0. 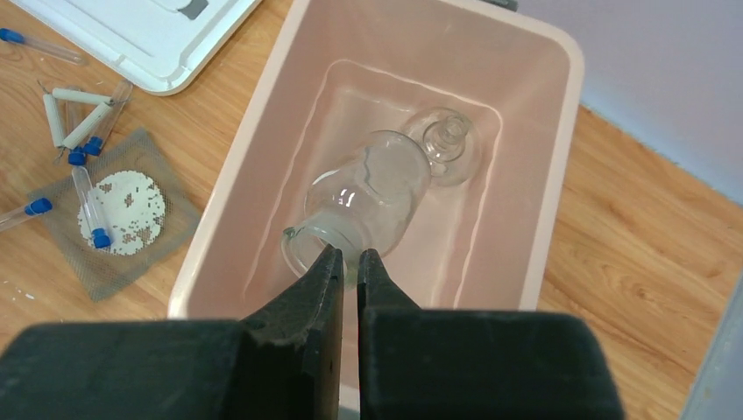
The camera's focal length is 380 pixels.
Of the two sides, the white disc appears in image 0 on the left.
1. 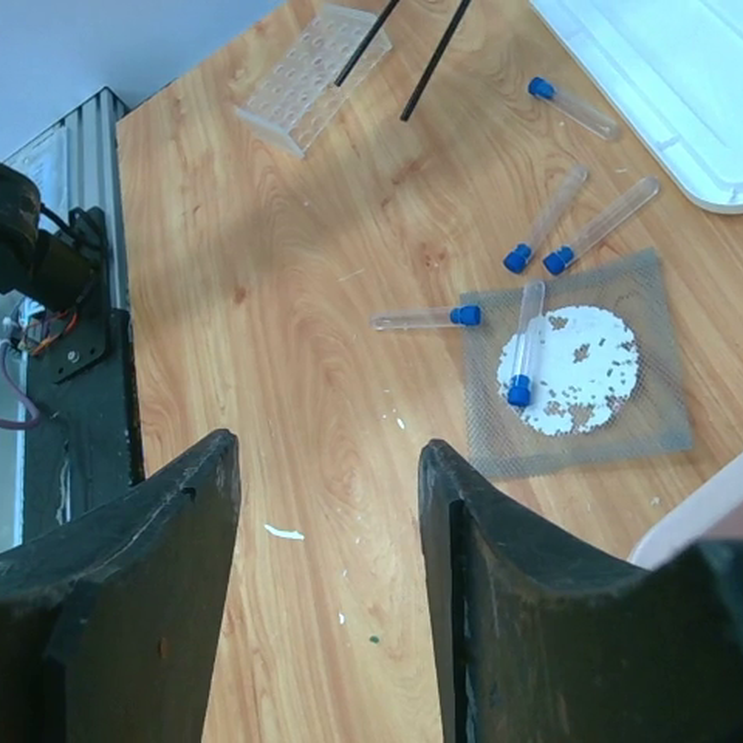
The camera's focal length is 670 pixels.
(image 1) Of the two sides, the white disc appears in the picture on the right.
